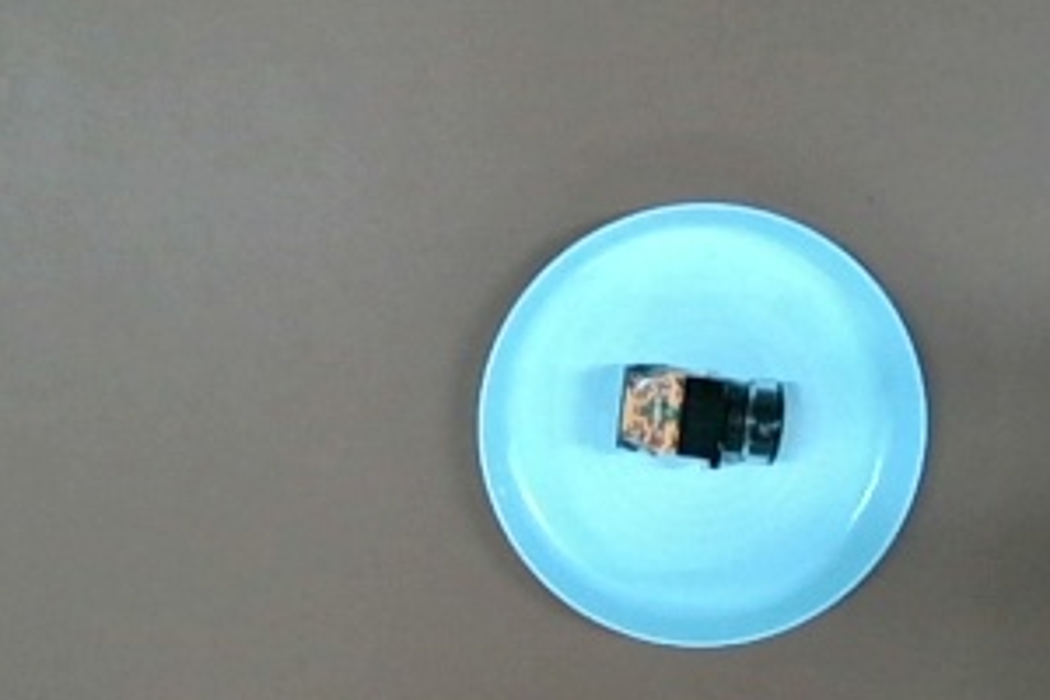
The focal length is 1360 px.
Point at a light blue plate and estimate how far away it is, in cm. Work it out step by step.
Location: (670, 547)
Opposite edges: (481, 425), (925, 425)
Apparent size = 925 - 481 = 444 px
Real size ≈ 18.6 cm
Depth = focal length * real size / apparent size = 1360 * 18.6 / 444 = 57.0 cm
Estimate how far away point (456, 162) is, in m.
0.57
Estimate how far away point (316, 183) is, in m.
0.58
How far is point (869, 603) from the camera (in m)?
0.59
